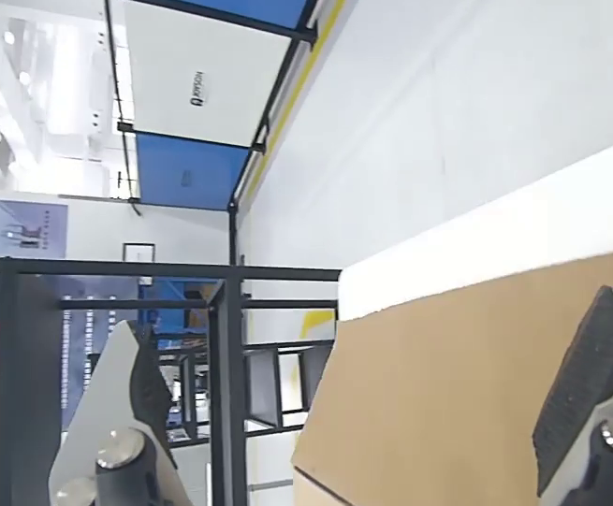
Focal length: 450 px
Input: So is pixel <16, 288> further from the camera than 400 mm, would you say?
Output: Yes
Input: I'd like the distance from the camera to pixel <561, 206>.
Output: Approximately 290 mm
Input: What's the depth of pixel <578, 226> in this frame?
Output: Approximately 274 mm
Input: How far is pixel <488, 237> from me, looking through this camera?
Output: Approximately 374 mm
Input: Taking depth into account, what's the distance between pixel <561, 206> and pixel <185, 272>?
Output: Approximately 597 mm
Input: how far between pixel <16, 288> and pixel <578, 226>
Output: Approximately 752 mm
